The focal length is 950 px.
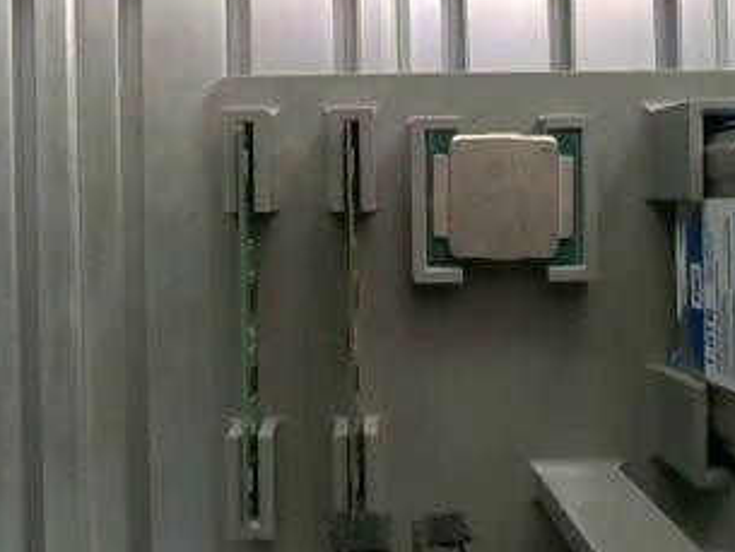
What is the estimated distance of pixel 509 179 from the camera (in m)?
0.329

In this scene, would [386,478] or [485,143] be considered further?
[386,478]

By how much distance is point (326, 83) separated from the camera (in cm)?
34.1

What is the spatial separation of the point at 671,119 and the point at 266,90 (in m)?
0.143

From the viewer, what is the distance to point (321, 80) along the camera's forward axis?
0.341m

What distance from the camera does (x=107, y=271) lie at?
350 mm

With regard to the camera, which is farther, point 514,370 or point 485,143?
point 514,370

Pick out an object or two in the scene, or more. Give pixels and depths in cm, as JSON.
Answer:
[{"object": "grey holder", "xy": [550, 370], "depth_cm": 35.0}]

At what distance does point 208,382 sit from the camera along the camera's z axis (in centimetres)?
35.1

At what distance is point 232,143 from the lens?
12.56 inches

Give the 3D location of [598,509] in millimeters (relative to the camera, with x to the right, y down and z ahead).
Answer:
(73, 73, 308)

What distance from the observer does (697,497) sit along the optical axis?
1.166 ft

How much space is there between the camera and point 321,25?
34.5 centimetres

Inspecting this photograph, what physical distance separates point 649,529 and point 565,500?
0.110 ft

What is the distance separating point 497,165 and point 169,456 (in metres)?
0.159

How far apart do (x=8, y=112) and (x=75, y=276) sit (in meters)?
0.066

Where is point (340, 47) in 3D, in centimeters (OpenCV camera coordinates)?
(-1.0, -8.6, 34.9)
